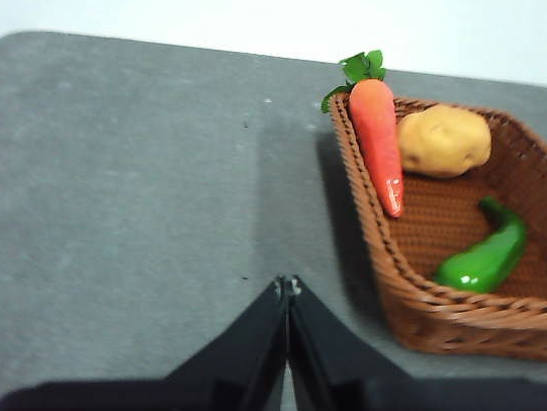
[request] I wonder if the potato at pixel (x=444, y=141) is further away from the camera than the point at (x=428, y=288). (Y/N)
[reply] Y
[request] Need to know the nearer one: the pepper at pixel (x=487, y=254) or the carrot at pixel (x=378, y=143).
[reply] pepper
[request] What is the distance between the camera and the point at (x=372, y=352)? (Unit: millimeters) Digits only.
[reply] 87
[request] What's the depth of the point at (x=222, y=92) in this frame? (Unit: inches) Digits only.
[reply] 22.7
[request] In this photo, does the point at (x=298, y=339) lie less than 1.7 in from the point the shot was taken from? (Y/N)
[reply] N
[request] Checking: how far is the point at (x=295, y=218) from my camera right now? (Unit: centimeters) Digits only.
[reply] 37.0
